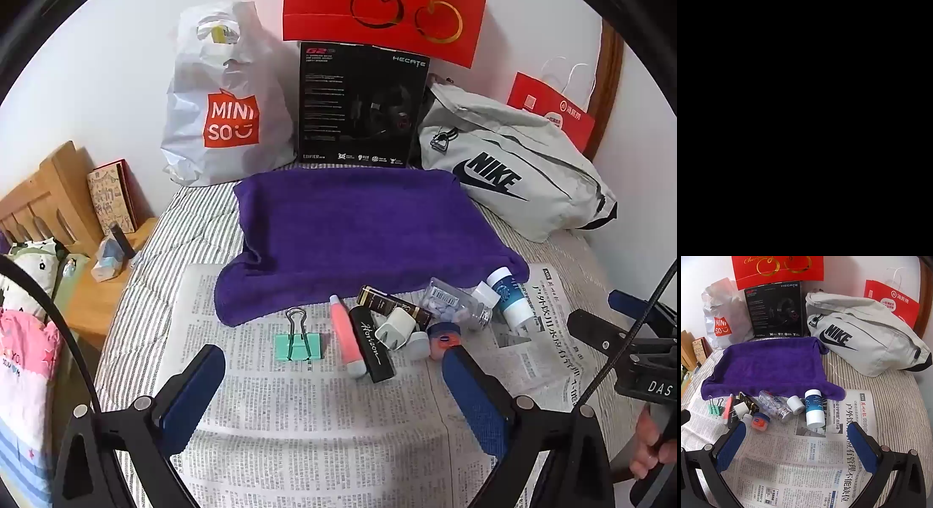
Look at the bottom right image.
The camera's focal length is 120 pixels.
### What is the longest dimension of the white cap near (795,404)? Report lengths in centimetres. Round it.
around 4 centimeters

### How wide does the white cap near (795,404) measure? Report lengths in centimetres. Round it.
around 3 centimeters

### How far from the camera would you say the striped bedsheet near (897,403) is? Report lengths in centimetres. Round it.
around 24 centimeters

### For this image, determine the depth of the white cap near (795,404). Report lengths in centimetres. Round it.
around 24 centimeters

